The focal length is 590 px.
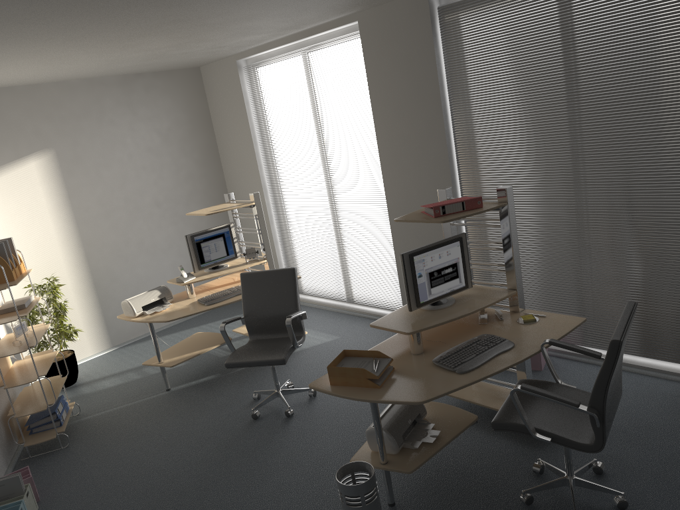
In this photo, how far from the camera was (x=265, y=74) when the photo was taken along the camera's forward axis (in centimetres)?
651

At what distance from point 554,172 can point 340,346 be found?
101 inches

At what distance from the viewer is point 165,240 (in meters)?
7.14

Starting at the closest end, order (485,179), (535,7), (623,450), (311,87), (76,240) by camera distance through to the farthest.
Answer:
1. (623,450)
2. (535,7)
3. (485,179)
4. (311,87)
5. (76,240)

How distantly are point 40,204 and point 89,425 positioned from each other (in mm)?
2510

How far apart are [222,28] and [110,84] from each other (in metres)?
2.46

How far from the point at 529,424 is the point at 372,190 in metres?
3.35

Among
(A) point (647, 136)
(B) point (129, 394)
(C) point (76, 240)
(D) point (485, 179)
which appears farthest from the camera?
(C) point (76, 240)

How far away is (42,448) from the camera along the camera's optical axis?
15.6 feet

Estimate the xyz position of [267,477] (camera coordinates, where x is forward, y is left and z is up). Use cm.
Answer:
(384, 47, -145)

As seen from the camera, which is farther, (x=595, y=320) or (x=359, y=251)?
(x=359, y=251)

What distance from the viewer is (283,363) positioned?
4.33 metres

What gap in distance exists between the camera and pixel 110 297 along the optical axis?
6.74m

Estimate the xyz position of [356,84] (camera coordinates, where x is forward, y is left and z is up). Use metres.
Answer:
(5.74, -0.16, 1.66)

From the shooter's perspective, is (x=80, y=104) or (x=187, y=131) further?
(x=187, y=131)

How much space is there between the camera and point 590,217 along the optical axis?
430cm

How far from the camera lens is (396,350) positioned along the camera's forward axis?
362 centimetres

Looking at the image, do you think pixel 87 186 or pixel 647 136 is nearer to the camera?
pixel 647 136

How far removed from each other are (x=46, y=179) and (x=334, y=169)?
3031 millimetres

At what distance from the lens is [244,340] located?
20.8ft

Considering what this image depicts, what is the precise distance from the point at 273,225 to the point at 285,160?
0.91 meters

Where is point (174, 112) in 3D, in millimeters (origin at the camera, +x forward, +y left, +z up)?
(7118, 1995, 1722)

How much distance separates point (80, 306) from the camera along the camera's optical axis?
6.52m
